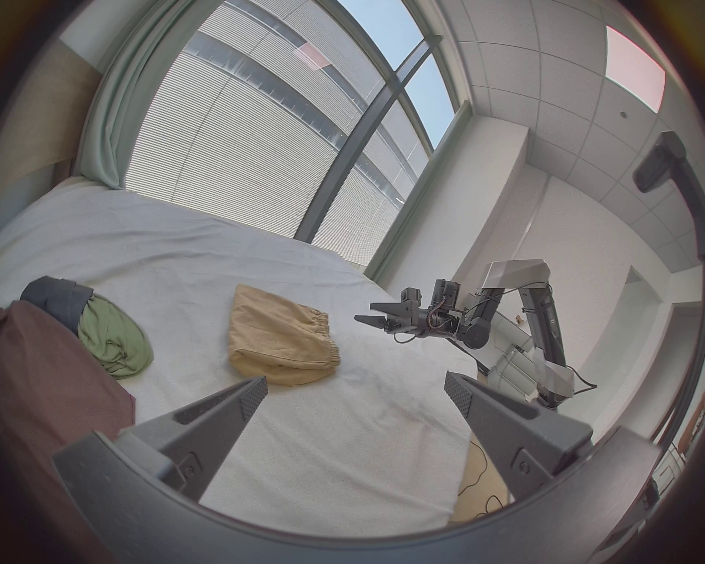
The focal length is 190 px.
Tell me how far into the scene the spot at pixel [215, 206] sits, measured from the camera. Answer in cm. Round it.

about 96cm

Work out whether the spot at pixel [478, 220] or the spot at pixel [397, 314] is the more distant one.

the spot at pixel [478, 220]

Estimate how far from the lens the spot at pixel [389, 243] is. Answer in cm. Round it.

about 209cm

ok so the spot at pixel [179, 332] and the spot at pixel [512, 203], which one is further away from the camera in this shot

the spot at pixel [512, 203]

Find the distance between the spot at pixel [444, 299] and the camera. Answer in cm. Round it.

about 36cm

